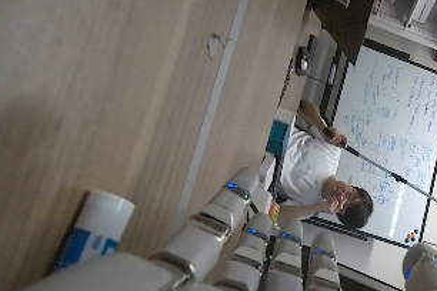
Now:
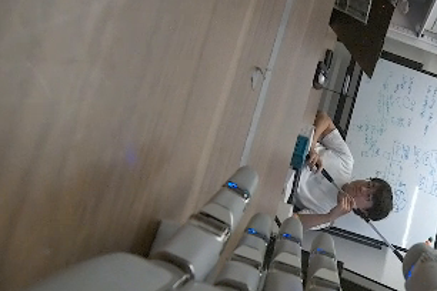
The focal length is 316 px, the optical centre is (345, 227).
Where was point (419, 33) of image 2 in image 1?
[406, 23]
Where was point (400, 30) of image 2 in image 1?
[387, 20]
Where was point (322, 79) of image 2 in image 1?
[304, 65]
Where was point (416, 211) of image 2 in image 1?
[402, 203]
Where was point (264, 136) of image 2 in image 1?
[230, 113]
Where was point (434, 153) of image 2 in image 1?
[420, 145]
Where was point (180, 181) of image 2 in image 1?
[115, 149]
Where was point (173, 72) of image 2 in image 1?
[93, 18]
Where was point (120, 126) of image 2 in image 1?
[16, 71]
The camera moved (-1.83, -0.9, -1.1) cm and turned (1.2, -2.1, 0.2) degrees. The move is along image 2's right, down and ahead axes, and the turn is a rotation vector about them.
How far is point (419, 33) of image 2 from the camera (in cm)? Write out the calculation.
Match in image 1: (406, 23)
Lens distortion: small, but non-square pixels can throw off triangulation
Depth ≈ 228.5 cm
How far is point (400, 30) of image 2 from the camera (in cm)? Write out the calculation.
Match in image 1: (387, 20)
Lens distortion: small, but non-square pixels can throw off triangulation
Depth ≈ 228.6 cm
